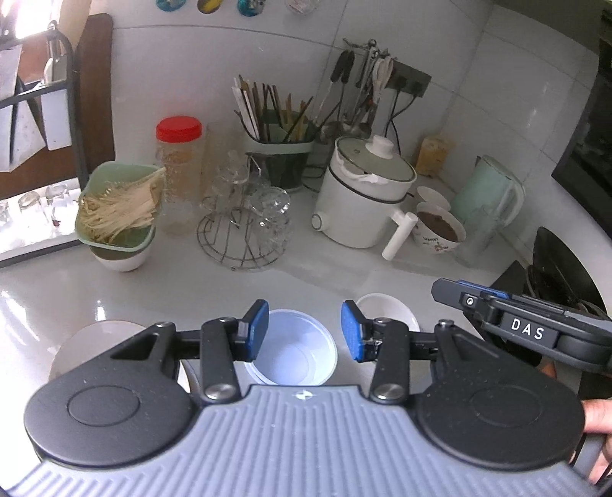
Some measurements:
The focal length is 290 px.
[request] How far is the white plate at [88, 343] from where the picture was taken? In inches, please. Use a full sentence.
[reply] The camera sees the white plate at [88, 343] at a depth of 10.6 inches.
[request] Determine the distance from the small white bowl at [387, 309] to the white electric pot at [362, 199]. In inches, please. Use a full sentence.
[reply] The straight-line distance between the small white bowl at [387, 309] and the white electric pot at [362, 199] is 7.9 inches.
[request] Depth of the pale plastic bowl at [294, 351] from the viewer? In inches, please. Use a full sentence.
[reply] As far as I can tell, the pale plastic bowl at [294, 351] is 15.5 inches from the camera.
[request] Estimate how far the pale plastic bowl at [294, 351] lies from the white plate at [88, 343] in the physical scene. In inches, please. Use a full sentence.
[reply] The real-world distance between the white plate at [88, 343] and the pale plastic bowl at [294, 351] is approximately 11.4 inches.
[request] I want to know how far pixel [111, 118] is from pixel [103, 318]. In inches, please. Use a full sentence.
[reply] Taking depth into account, pixel [111, 118] and pixel [103, 318] are 13.3 inches apart.
[request] Please verify whether the lens is less than 10 inches from the white electric pot at [362, 199].
[reply] No.
[request] What is the depth value of the small white bowl at [387, 309]? In inches, please. Use a full sentence.
[reply] The distance from the camera to the small white bowl at [387, 309] is 18.2 inches.
[request] Give me the range from the camera to pixel [402, 64]. In inches, please. Use a full sentence.
[reply] The z-distance from the camera to pixel [402, 64] is 27.0 inches.
